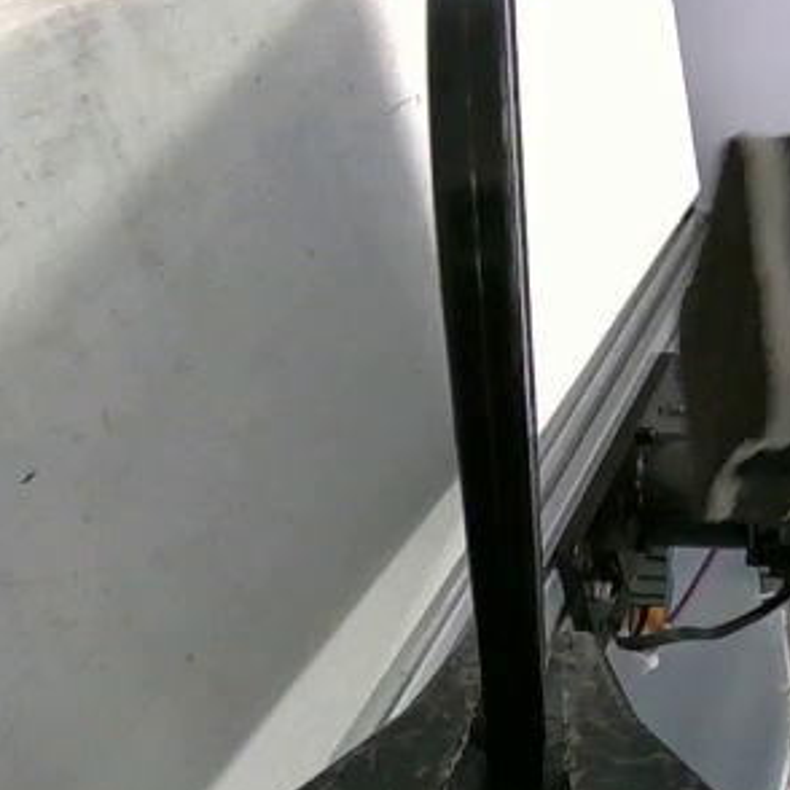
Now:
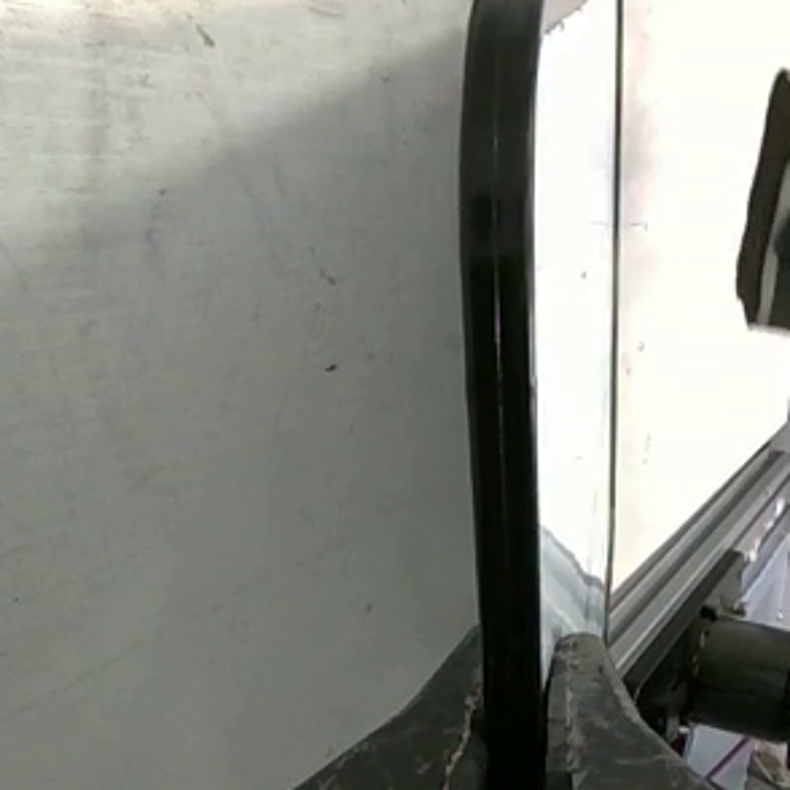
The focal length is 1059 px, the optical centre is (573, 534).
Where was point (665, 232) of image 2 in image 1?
hidden
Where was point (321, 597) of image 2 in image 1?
[122, 682]
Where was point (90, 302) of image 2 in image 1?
out of view
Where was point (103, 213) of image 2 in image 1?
out of view
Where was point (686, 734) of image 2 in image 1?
[655, 557]
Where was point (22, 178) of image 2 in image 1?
out of view
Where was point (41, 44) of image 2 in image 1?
out of view
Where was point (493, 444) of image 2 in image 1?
moved
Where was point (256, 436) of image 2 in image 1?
out of view
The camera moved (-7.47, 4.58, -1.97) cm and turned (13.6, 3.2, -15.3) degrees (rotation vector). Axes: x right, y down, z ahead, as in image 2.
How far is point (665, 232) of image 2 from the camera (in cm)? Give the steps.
Match in image 1: hidden, so can't triangulate
Depth ≈ 43.3 cm
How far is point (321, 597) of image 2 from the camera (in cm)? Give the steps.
Match in image 1: (122, 682)
Lens distortion: small
Without the rotation = (122, 682) rotated by (-13.6, -3.2, 15.3) degrees = (-34, 810)
Disparity in x = -34 − 321 = -355 px
Pixels from centre = -34 − 573 = -607 px
Depth = (focal length × move right − pixels from centre × move ahead) ÷ disparity = (1059 × (-7.47) − (-607) × (-1.97)) ÷ (-355) = (-7910.73 − 1195.79) ÷ (-355) = -9106.52 ÷ (-355) = 25.7 cm
